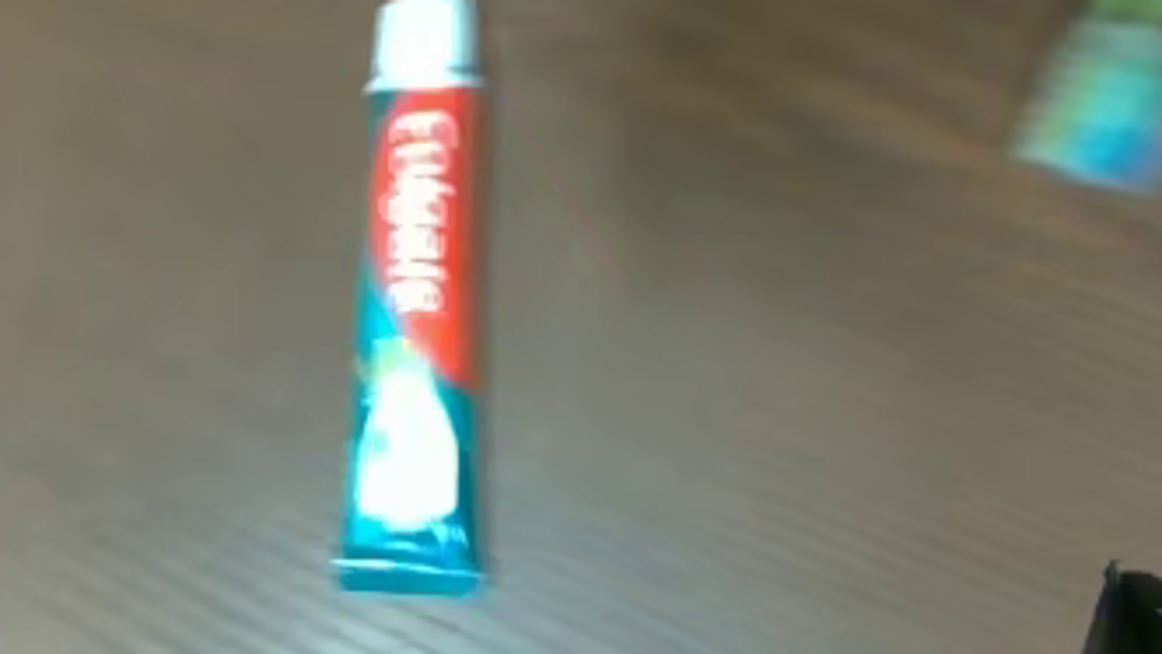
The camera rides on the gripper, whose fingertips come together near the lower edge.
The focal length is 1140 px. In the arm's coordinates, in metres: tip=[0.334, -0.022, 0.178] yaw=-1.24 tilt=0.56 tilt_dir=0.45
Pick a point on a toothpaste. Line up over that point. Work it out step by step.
Toothpaste: pixel (411, 484)
Spot straight below the gripper: (570, 459)
Offset right in the picture ≈ -0.038 m
Offset up in the picture ≈ -0.005 m
Picture right, in the arm's axes = (cos(yaw), sin(yaw)) = (cos(-1.24), sin(-1.24)) = (0.325, -0.946)
Picture up, in the arm's axes = (-sin(yaw), cos(yaw)) = (0.946, 0.325)
Move = offset right · picture right + offset up · picture up = -0.038 · (0.325, -0.946) + (-0.005) · (0.946, 0.325) = (-0.017, 0.034) m
Goal = tip + move = (0.334, -0.022) + (-0.017, 0.034) = (0.317, 0.012) m
Length of the move = √((-0.017)² + 0.034²) = 0.038 m
Already lined up (within 0.02 m)? 0.038 ≥ 0.02, so no
